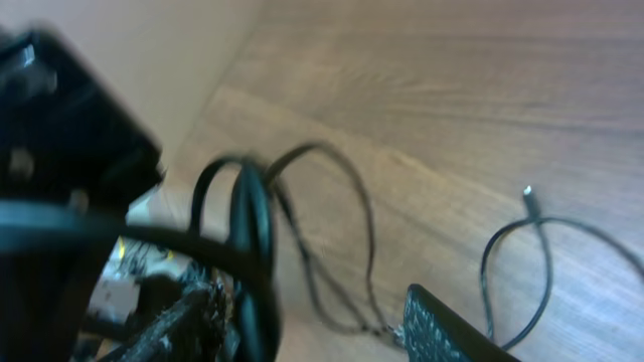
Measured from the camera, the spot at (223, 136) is 84 cm away.
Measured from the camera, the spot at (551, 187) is 34 cm away.
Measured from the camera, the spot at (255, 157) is 71 cm away.
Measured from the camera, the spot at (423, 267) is 39 cm away.
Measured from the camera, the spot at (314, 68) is 71 cm away.
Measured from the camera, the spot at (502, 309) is 33 cm away.
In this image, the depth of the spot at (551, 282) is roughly 31 cm.
